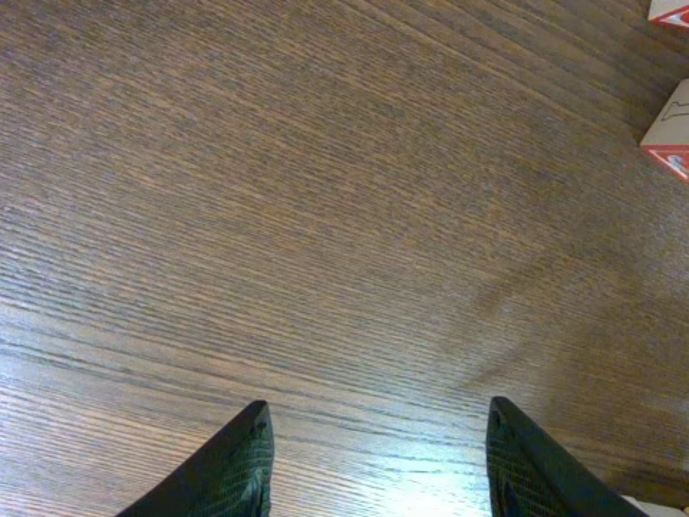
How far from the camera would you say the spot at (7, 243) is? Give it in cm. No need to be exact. The camera is 17 cm from the spot at (7, 243).
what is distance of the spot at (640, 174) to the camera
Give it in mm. Close to 185 mm.
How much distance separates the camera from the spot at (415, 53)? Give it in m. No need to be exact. Its depth is about 0.17 m.
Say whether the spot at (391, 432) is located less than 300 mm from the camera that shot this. yes
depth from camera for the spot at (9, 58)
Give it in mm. Roughly 162 mm from the viewpoint.
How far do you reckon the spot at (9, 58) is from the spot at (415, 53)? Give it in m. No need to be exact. Around 0.14 m, point to point.
